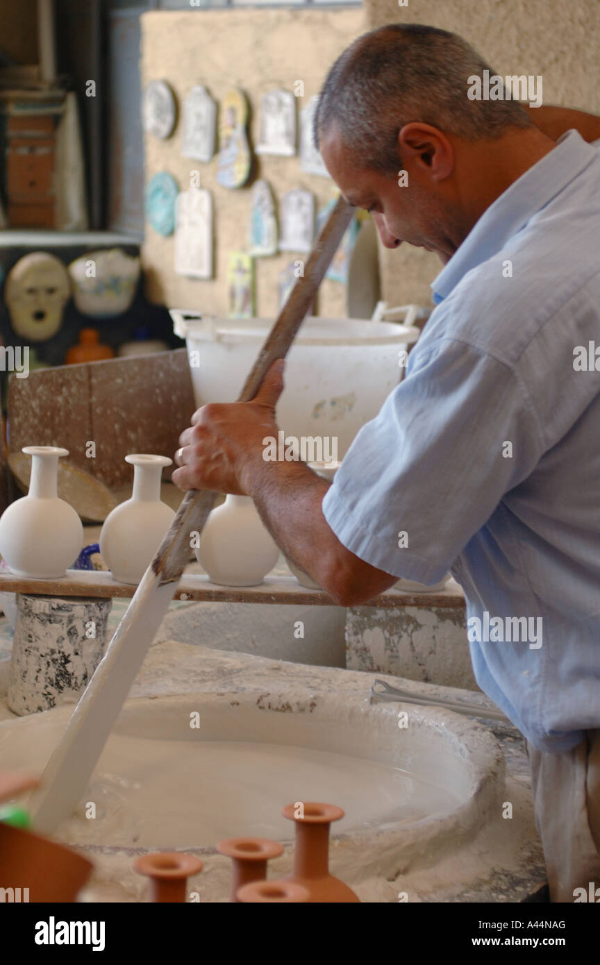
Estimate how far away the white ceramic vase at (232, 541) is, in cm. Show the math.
Edges: (238, 495), (238, 587)
Physical span ≈ 23.0 cm
Span in the image = 587 − 495 = 92 px
Focal length ≈ 1090 px
Depth = focal length × physical span / span in the image = 1090 × 23.0 / 92 = 272.5 cm
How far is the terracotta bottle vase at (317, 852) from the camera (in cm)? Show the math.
Edges: (310, 802), (328, 902)
Physical span ≈ 13.1 cm
Span in the image = √((328 − 310)² + (902 − 802)²) = 102 px
Depth = focal length × physical span / span in the image = 1090 × 13.1 / 102 = 140.0 cm
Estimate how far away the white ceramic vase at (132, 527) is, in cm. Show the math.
Edges: (160, 455), (118, 582)
Physical span ≈ 34.1 cm
Span in the image = √((160 − 118)² + (582 − 455)²) = 134 px
Depth = focal length × physical span / span in the image = 1090 × 34.1 / 134 = 277.4 cm
